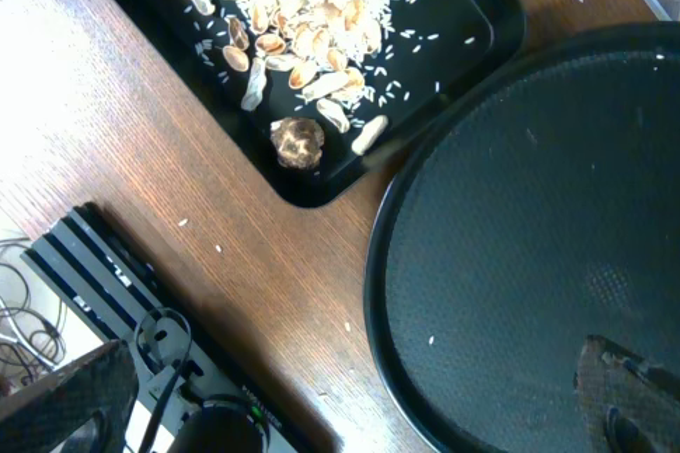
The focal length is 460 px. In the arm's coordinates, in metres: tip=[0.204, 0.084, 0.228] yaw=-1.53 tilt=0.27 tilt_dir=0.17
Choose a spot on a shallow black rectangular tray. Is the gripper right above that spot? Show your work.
Shallow black rectangular tray: pixel (466, 9)
Going straight down, the gripper lands at: (371, 186)
Offset right in the picture ≈ 0.061 m
Offset up in the picture ≈ 0.122 m
Picture right, in the arm's axes = (cos(yaw), sin(yaw)) = (cos(-1.53), sin(-1.53)) = (0.041, -0.999)
Picture up, in the arm's axes = (-sin(yaw), cos(yaw)) = (0.999, 0.041)
Move = offset right × picture right + offset up × picture up = 0.061 × (0.041, -0.999) + 0.122 × (0.999, 0.041) = (0.124, -0.056) m
Goal = tip + move = (0.204, 0.084) + (0.124, -0.056) = (0.328, 0.028) m
Length of the move = √(0.124² + (-0.056)²) = 0.136 m
Lined up (within 0.02 m)? 0.136 ≥ 0.02, so no
